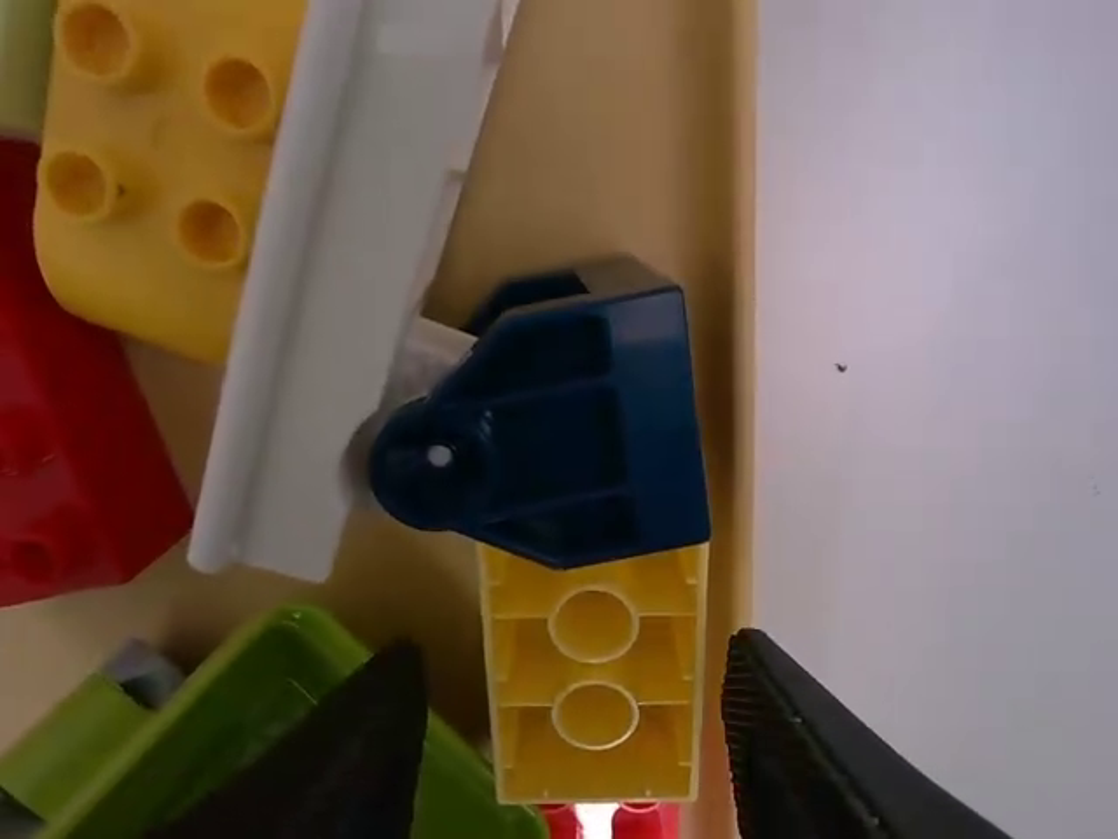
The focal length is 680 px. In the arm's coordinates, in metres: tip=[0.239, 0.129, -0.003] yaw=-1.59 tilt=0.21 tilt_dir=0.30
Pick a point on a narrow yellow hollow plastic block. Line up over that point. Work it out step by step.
Narrow yellow hollow plastic block: pixel (596, 673)
Spot straight below the gripper: (579, 652)
Gap right in the picture ≈ 0.002 m
Gap up in the picture ≈ -0.005 m
Picture right, in the arm's axes = (cos(yaw), sin(yaw)) = (cos(-1.59), sin(-1.59)) = (-0.019, -1.000)
Picture up, in the arm's axes = (-sin(yaw), cos(yaw)) = (1.000, -0.019)
Move = gap right × picture right + gap up × picture up = 0.002 × (-0.019, -1.000) + (-0.005) × (1.000, -0.019) = (-0.005, -0.002) m
Target = tip + move = (0.239, 0.129) + (-0.005, -0.002) = (0.234, 0.127) m
Length of the move = √((-0.005)² + (-0.002)²) = 0.005 m
Lined up before the move (within 0.02 m)? 0.005 < 0.02, so yes
